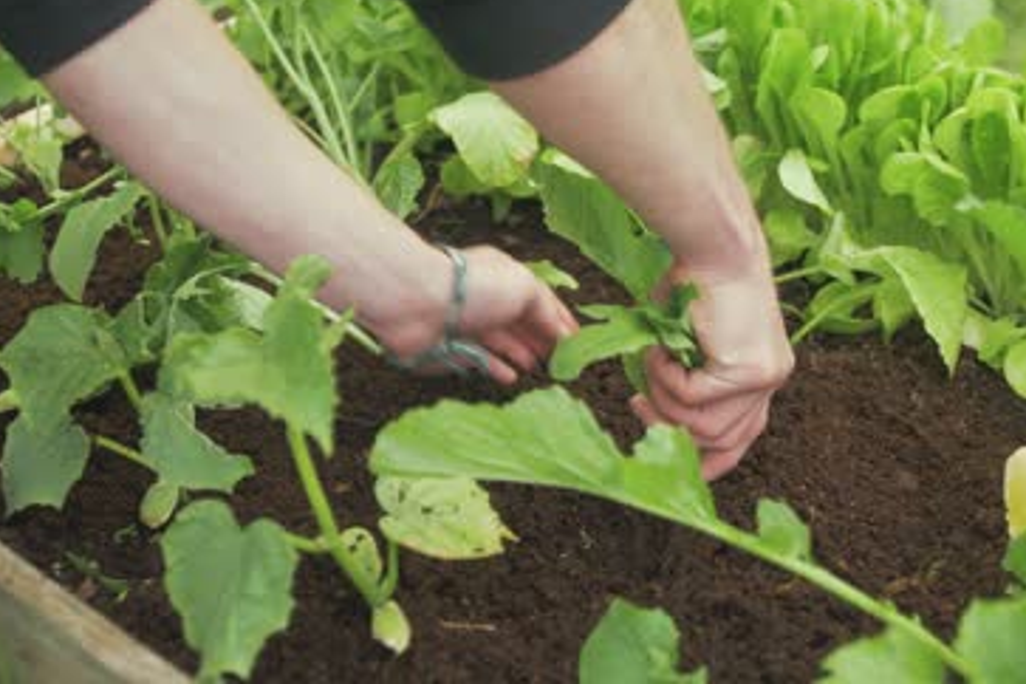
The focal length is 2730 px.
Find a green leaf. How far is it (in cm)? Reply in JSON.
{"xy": [546, 453], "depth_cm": 110.9}
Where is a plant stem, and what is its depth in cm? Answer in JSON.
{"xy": [329, 521], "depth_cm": 122.0}
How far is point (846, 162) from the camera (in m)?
1.532
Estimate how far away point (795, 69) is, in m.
1.513
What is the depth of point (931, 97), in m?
1.489
